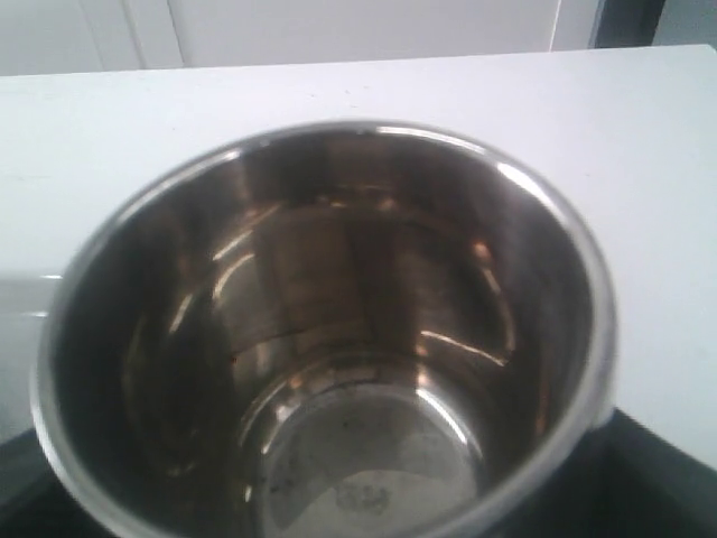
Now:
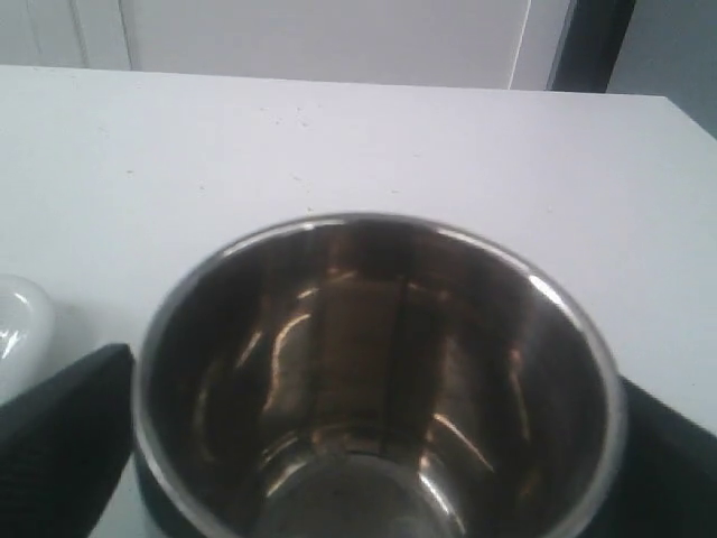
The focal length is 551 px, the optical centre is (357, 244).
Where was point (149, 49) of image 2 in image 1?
[200, 46]
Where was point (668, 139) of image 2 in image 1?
[706, 89]
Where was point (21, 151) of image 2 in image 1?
[118, 166]
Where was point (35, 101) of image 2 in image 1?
[119, 118]
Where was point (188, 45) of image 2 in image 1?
[235, 37]
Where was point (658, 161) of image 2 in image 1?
[695, 114]
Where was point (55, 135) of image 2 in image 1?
[142, 148]
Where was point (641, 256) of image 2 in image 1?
[675, 210]
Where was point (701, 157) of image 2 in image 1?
out of view
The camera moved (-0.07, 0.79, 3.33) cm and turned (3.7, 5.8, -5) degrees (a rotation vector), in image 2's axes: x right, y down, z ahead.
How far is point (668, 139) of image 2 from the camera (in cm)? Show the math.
In image 1: (706, 89)
Lens distortion: small
With the camera's turn undone = (706, 89) rotated by (-3.7, -5.8, 5) degrees = (638, 161)
Disparity in x = 638 - 668 = -30 px
Pixels from centre = 638 - 357 = 281 px
Depth = (focal length * move right - pixels from centre * move ahead) / disparity = (551 * (-0.07) - 281 * 3.33) / (-30) = (-38.57 - 935.73) / (-30) = -974.3 / (-30) = 32.5 cm
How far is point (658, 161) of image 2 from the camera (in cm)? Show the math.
In image 1: (695, 114)
Lens distortion: small
With the camera's turn undone = (695, 114) rotated by (-3.7, -5.8, 5) degrees = (627, 183)
Disparity in x = 627 - 658 = -31 px
Pixels from centre = 627 - 357 = 270 px
Depth = (focal length * move right - pixels from centre * move ahead) / disparity = (551 * (-0.07) - 270 * 3.33) / (-31) = (-38.57 - 899.1) / (-31) = -937.67 / (-31) = 30.2 cm
